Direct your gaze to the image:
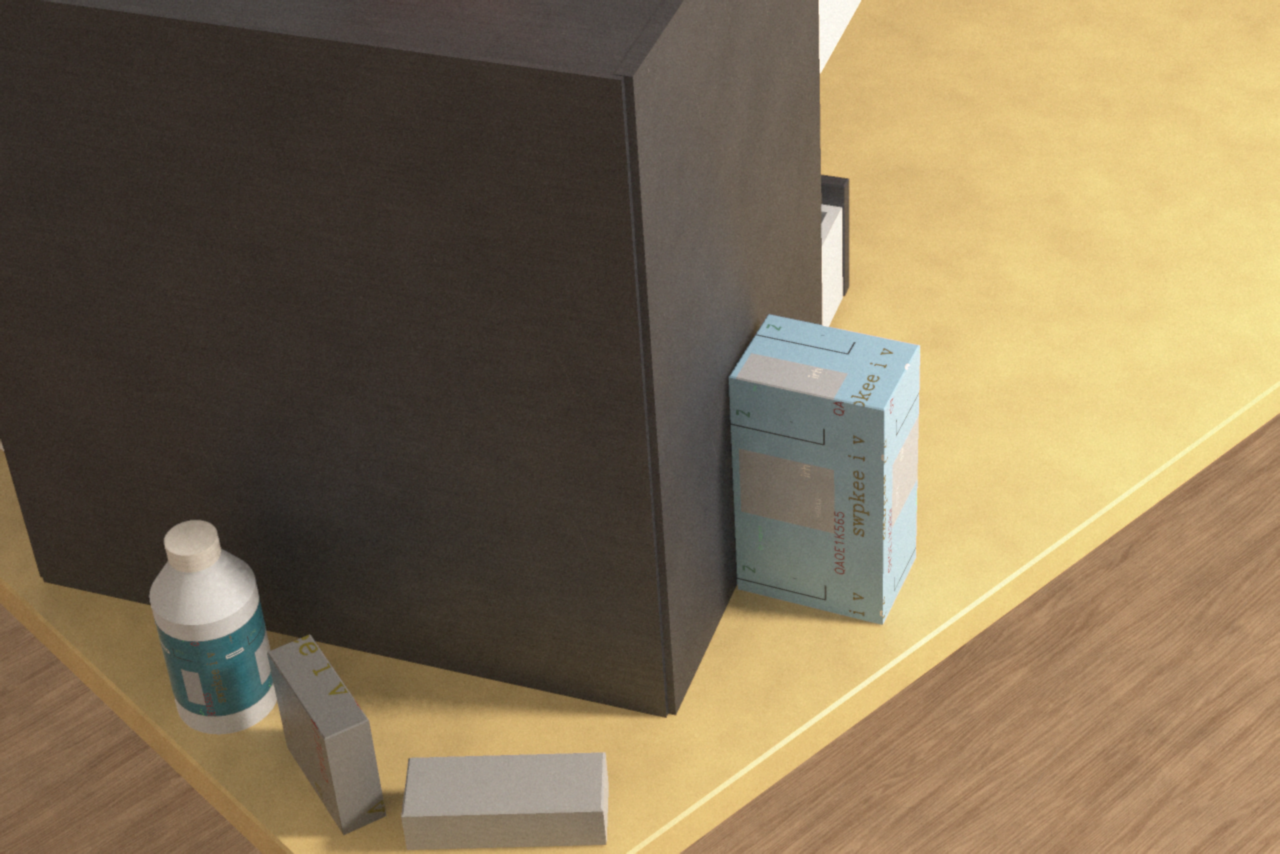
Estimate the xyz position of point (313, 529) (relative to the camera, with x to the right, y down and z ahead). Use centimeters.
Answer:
(-19.2, 6.0, 143.1)

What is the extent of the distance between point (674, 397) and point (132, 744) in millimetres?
1382

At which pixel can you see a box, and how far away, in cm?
[825,466], 141.6 cm

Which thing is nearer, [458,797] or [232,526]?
[458,797]

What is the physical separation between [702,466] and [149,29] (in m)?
0.395

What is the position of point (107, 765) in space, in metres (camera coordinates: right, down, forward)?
(-0.551, 0.350, 2.511)

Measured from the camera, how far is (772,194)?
1432 mm

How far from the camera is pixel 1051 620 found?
2598 millimetres

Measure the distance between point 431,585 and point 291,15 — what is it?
367 millimetres

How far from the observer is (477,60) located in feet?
3.857

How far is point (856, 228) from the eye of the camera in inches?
71.09

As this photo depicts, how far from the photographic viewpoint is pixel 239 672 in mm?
1413

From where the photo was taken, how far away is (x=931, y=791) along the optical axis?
2.420 metres

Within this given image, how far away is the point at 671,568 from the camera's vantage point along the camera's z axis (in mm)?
1365

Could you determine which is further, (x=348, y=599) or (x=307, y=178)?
(x=348, y=599)

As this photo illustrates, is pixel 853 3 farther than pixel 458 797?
Yes

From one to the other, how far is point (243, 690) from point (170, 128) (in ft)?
1.134

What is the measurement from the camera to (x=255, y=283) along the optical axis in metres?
1.321

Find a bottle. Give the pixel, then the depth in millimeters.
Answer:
(212, 633), 1387 millimeters
